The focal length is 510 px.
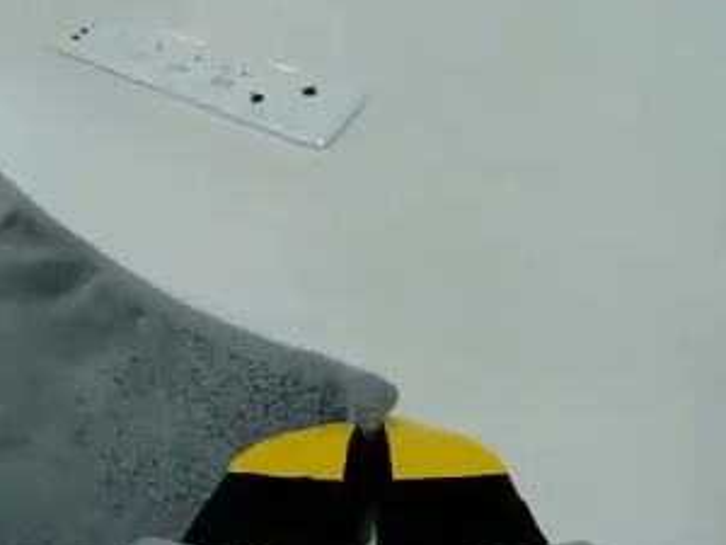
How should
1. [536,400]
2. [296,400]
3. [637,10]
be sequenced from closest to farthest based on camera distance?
[296,400]
[536,400]
[637,10]

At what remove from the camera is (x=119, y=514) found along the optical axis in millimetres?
158

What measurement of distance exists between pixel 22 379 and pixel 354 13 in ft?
1.129

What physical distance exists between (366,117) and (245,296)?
0.137 meters

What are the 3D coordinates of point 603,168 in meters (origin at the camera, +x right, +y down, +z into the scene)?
(0.146, -0.059, 0.282)

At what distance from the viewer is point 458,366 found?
215 mm

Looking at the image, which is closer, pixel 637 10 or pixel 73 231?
pixel 73 231

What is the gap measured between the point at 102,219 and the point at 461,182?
0.197 metres

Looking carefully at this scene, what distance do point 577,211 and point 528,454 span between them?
0.136 meters

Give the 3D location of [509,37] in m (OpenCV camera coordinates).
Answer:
(0.115, -0.178, 0.355)

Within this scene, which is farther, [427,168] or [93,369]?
[427,168]

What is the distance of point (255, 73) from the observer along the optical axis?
0.323m

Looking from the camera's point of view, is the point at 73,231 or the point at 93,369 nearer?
the point at 93,369

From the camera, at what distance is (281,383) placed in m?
0.190

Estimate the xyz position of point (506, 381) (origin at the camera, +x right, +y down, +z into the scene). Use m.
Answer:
(0.061, 0.048, 0.212)

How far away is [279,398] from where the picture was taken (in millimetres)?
186

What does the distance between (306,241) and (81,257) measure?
11.5 centimetres

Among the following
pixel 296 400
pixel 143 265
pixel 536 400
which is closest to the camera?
pixel 296 400

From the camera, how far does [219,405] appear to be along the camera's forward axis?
18.5 centimetres

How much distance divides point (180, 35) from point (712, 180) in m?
0.404

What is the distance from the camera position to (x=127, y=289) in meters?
0.222

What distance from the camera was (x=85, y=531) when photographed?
152mm

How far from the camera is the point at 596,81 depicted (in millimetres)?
330
